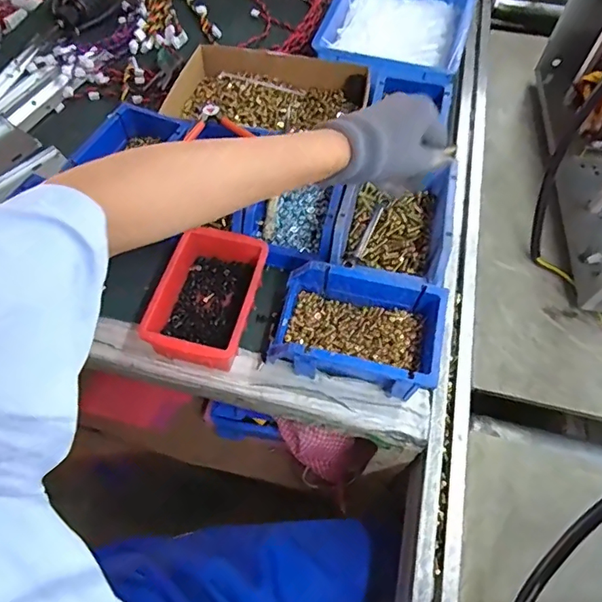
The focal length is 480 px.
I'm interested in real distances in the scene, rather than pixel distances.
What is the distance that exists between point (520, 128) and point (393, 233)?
337 mm

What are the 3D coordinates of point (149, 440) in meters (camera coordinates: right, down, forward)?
(-0.279, 0.255, 0.889)

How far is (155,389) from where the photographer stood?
854 millimetres

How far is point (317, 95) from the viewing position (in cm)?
70.7

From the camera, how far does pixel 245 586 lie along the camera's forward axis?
48.4 centimetres

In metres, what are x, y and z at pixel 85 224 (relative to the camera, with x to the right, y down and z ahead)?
(-0.139, -0.049, 0.305)

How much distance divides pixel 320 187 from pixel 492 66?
453mm

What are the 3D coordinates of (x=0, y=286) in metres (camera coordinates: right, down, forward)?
(-0.149, -0.007, 0.234)

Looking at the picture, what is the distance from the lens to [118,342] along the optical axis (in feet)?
1.693

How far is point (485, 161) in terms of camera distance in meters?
0.712

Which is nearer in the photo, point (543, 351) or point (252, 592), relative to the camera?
point (252, 592)

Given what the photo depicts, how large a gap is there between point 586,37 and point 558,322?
1.526 feet

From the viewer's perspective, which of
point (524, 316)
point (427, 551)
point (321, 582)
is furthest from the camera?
point (524, 316)

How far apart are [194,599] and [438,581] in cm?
22.6

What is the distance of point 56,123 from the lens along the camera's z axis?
0.697m

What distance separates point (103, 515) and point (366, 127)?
0.852 m

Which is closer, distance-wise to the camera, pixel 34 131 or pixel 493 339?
pixel 493 339

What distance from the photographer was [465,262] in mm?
614

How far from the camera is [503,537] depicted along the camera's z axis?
46.6 cm

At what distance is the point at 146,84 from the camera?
71.1 cm

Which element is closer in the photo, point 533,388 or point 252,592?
point 252,592

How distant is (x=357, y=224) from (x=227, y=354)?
9.20 inches

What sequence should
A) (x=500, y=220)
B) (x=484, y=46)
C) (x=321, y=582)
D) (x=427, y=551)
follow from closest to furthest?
(x=427, y=551) < (x=321, y=582) < (x=500, y=220) < (x=484, y=46)
